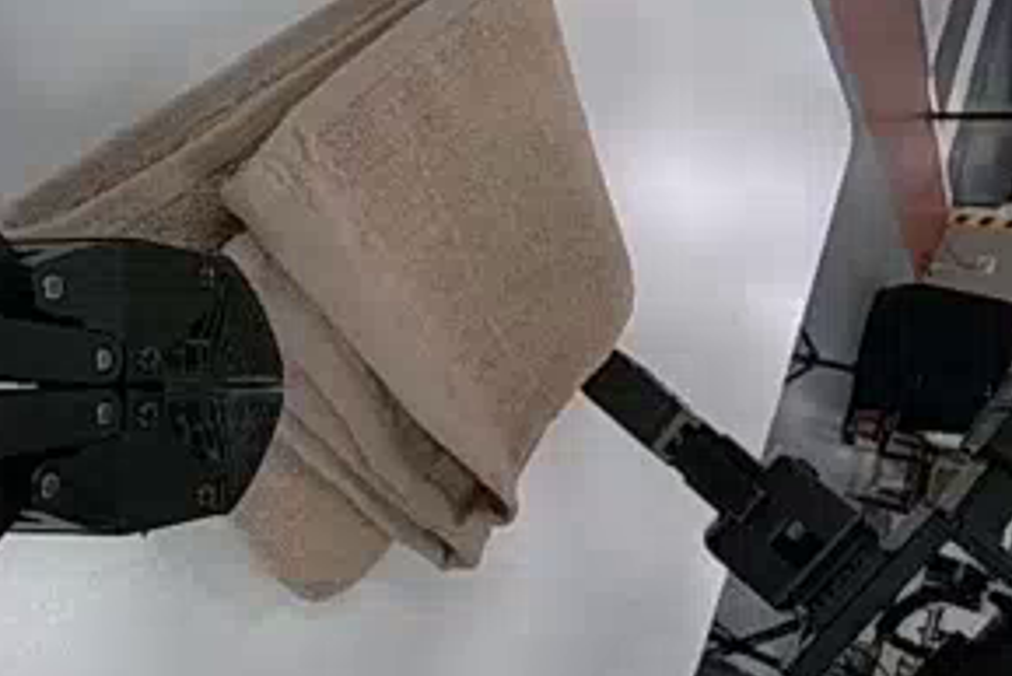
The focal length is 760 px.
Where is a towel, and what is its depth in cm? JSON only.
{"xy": [379, 162], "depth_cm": 24.5}
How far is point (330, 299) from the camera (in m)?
0.239
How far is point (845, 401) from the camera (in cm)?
451.8
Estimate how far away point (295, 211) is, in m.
0.222
